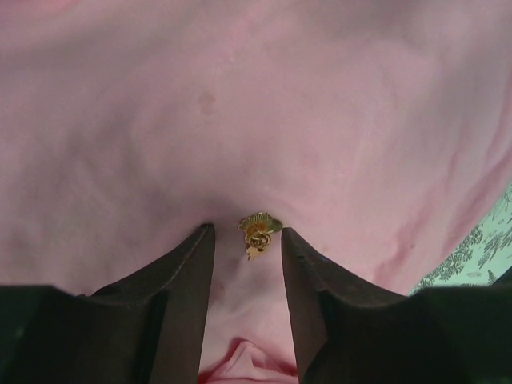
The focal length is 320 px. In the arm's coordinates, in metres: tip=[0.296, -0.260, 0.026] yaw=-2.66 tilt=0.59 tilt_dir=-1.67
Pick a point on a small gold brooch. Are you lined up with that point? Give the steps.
Small gold brooch: pixel (260, 224)
Going straight down, the gripper lands at: (244, 229)
Error right in the picture ≈ 0.008 m
Error up in the picture ≈ 0.002 m
Picture right, in the arm's axes = (cos(yaw), sin(yaw)) = (cos(-2.66), sin(-2.66)) = (-0.886, -0.463)
Picture up, in the arm's axes = (-sin(yaw), cos(yaw)) = (0.463, -0.886)
Move = error right · picture right + error up · picture up = 0.008 · (-0.886, -0.463) + 0.002 · (0.463, -0.886) = (-0.006, -0.005) m
New position = tip + move = (0.296, -0.260) + (-0.006, -0.005) = (0.290, -0.265) m
Length of the move = √((-0.006)² + (-0.005)²) = 0.008 m
Lined up (within 0.02 m)? 0.008 < 0.02, so yes
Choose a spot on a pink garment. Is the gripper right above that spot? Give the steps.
Pink garment: pixel (350, 119)
Going straight down, the gripper lands at: (244, 229)
Error right in the picture ≈ 0.054 m
Error up in the picture ≈ 0.050 m
Picture right, in the arm's axes = (cos(yaw), sin(yaw)) = (cos(-2.66), sin(-2.66)) = (-0.886, -0.463)
Picture up, in the arm's axes = (-sin(yaw), cos(yaw)) = (0.463, -0.886)
Move = error right · picture right + error up · picture up = 0.054 · (-0.886, -0.463) + 0.050 · (0.463, -0.886) = (-0.025, -0.069) m
New position = tip + move = (0.296, -0.260) + (-0.025, -0.069) = (0.271, -0.329) m
Length of the move = √((-0.025)² + (-0.069)²) = 0.073 m
Lined up (within 0.02 m)? 0.073 ≥ 0.02, so no
